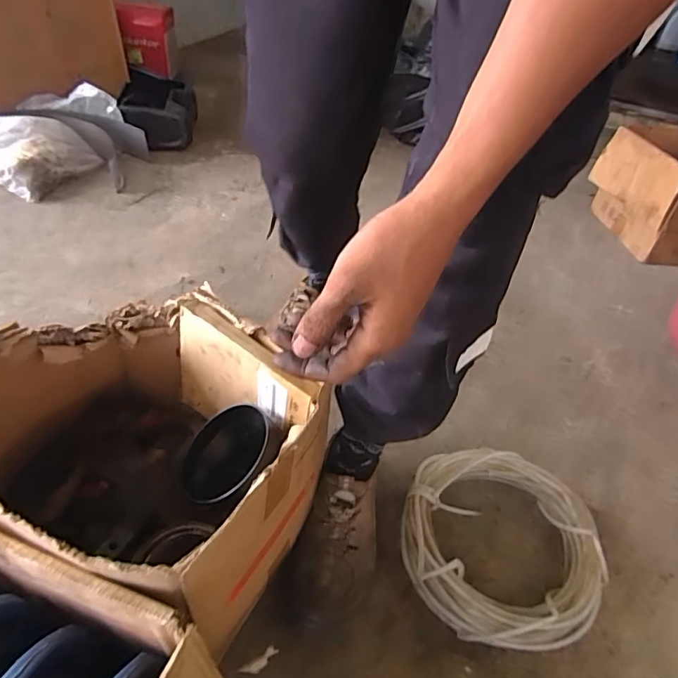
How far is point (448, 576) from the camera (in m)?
0.696
